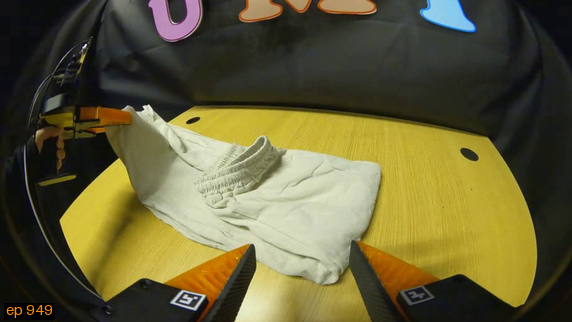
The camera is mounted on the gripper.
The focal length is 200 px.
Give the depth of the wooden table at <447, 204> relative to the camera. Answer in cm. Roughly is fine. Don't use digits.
Twenty-five centimetres.
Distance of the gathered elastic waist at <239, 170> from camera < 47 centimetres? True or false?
True.
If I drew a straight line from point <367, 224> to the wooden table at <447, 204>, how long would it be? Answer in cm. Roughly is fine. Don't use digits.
Seventeen centimetres.
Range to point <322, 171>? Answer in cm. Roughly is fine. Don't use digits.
Thirty-two centimetres.
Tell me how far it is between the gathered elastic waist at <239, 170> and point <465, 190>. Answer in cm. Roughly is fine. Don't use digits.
Forty-two centimetres.
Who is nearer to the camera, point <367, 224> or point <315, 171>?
Point <367, 224>.
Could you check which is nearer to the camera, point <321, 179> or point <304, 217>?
Point <304, 217>.
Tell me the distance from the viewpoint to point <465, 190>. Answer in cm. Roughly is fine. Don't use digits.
Twenty-six centimetres.
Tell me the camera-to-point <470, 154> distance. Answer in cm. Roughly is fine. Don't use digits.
Thirty-three centimetres.
